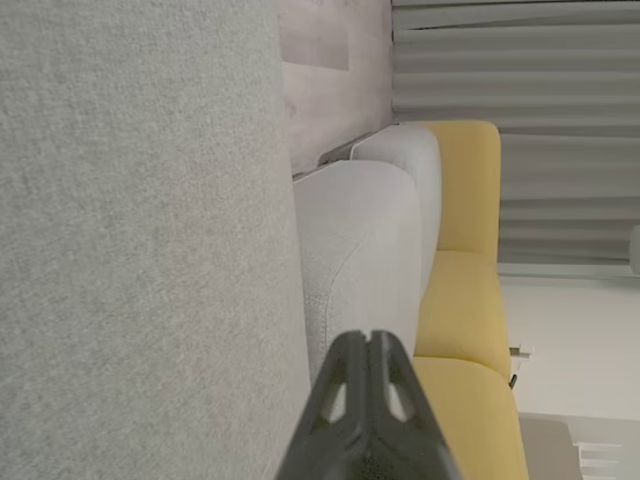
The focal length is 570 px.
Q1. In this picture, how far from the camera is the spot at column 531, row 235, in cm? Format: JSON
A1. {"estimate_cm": 360.0}

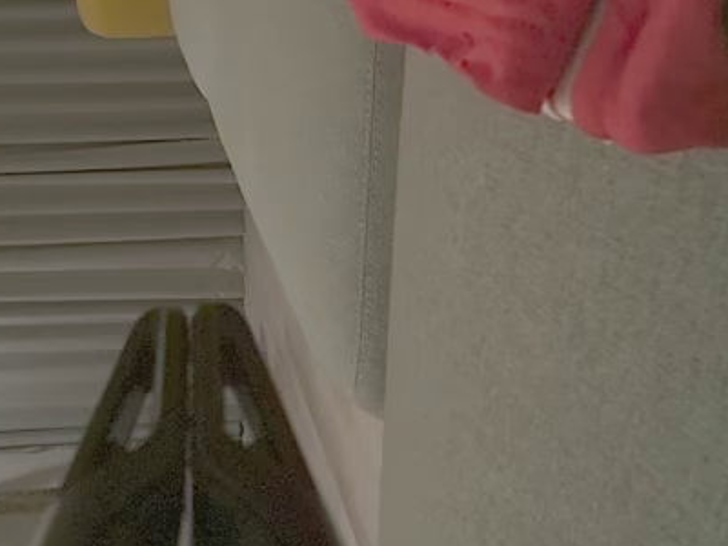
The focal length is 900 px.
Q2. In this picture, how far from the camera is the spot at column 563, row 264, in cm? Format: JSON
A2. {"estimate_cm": 23.6}

